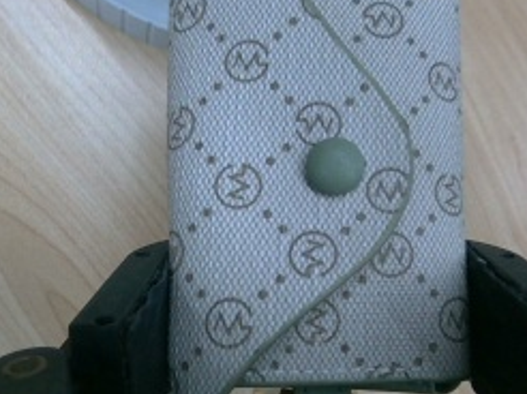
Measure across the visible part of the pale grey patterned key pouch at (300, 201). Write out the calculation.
Physical span ~ 5.3 cm
Edge pixels: (172, 201), (461, 201)
Apparent span = 461 - 172 = 289 px
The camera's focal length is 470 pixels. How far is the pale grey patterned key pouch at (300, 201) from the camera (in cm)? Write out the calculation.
Distance = focal length * physical span / apparent span = 470 * 5.3 / 289 = 8.6 cm
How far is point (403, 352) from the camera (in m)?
0.083
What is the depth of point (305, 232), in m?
0.082
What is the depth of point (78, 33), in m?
0.178
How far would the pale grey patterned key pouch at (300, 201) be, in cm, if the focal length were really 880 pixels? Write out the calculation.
Distance = focal length * physical span / apparent span = 880 * 5.3 / 289 = 16.1 cm
